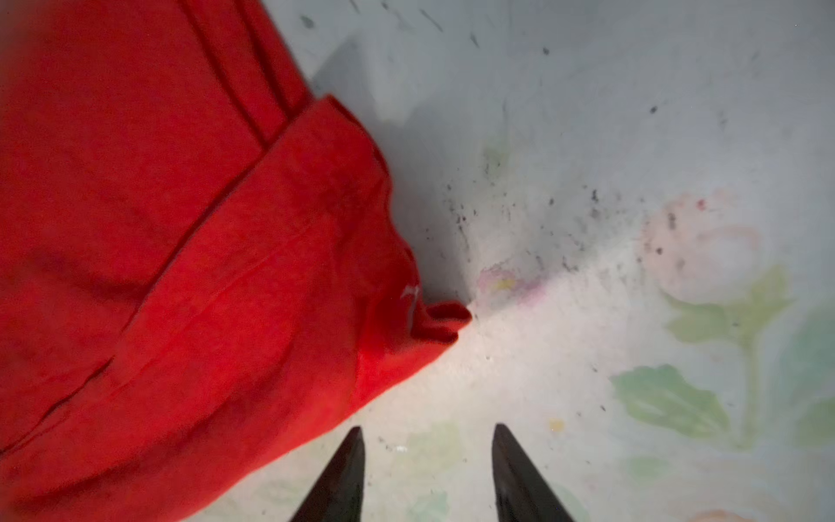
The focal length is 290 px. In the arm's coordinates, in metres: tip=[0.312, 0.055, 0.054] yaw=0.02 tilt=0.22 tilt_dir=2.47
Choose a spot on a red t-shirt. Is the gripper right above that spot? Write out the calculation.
Red t-shirt: pixel (180, 271)
Spot straight below the gripper: (438, 357)
Offset right in the image ≈ -0.113 m
Offset up in the image ≈ 0.036 m
Image right, in the arm's axes = (cos(yaw), sin(yaw)) = (cos(0.02), sin(0.02)) = (1.000, 0.020)
Image up, in the arm's axes = (-sin(yaw), cos(yaw)) = (-0.020, 1.000)
Move = offset right * image right + offset up * image up = -0.113 * (1.000, 0.020) + 0.036 * (-0.020, 1.000) = (-0.114, 0.034) m
Target = tip + move = (0.312, 0.055) + (-0.114, 0.034) = (0.198, 0.089) m
Distance to move = sqrt((-0.114)^2 + 0.034^2) = 0.119 m
Lined up (within 0.02 m)? 0.119 >= 0.02, so no
